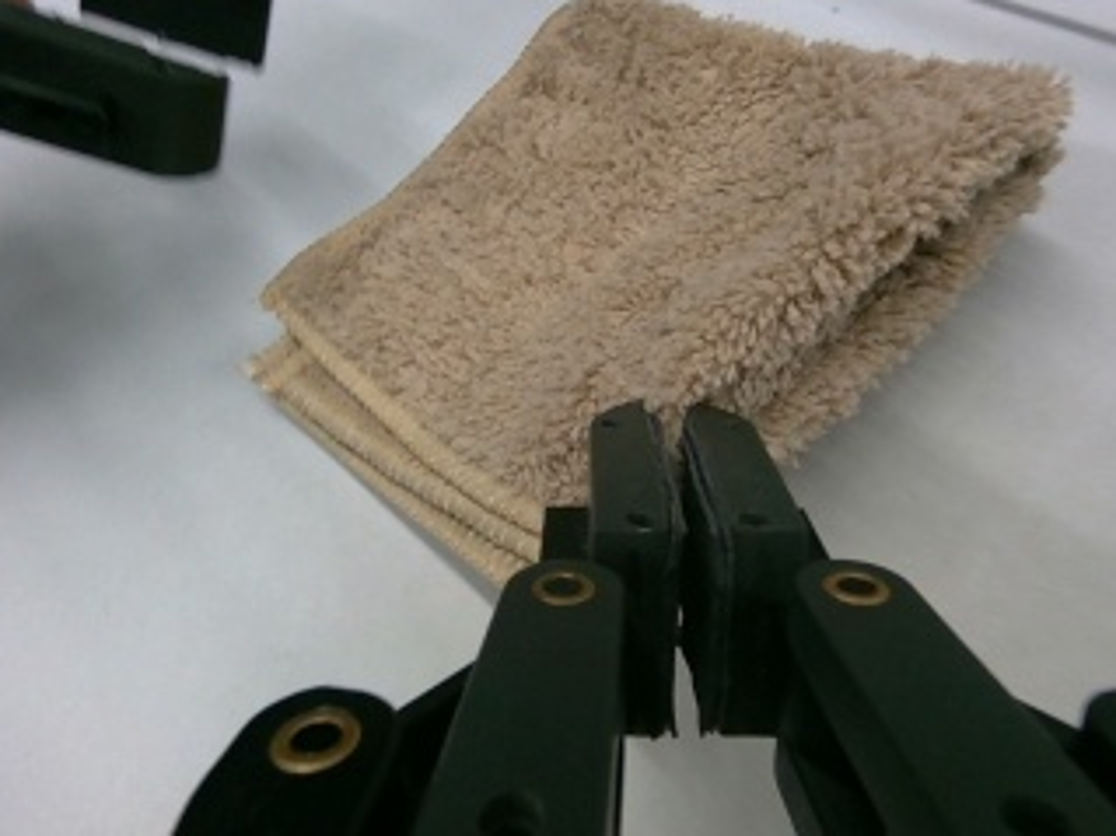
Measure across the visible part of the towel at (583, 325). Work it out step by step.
Real span ≈ 13.1 cm
Edge pixels: (397, 502), (872, 53)
Span in the image = √((872 - 397)² + (502 - 53)²) = 654 px
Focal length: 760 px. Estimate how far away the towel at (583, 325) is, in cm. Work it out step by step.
Depth = focal length · real span / span in the image = 760 · 13.1 / 654 = 15.2 cm
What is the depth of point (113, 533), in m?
0.18
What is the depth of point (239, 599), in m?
0.16
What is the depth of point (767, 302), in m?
0.11
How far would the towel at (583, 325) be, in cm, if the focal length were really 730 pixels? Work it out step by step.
Depth = focal length · real span / span in the image = 730 · 13.1 / 654 = 14.6 cm
